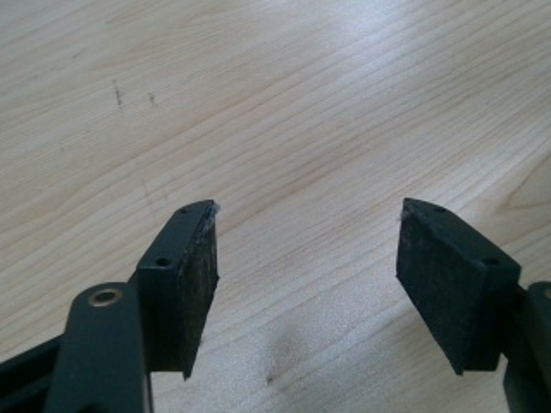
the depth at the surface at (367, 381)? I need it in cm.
13.2 cm from the camera.
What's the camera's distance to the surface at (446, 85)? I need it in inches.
The depth is 7.7 in.
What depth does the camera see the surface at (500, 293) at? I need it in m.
0.070 m from the camera.
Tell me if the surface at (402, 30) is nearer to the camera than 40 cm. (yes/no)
Yes.
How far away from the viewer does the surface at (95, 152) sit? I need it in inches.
About 8.7 in from the camera.
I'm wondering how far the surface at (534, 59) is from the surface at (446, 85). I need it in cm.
Looks like 4.6 cm.
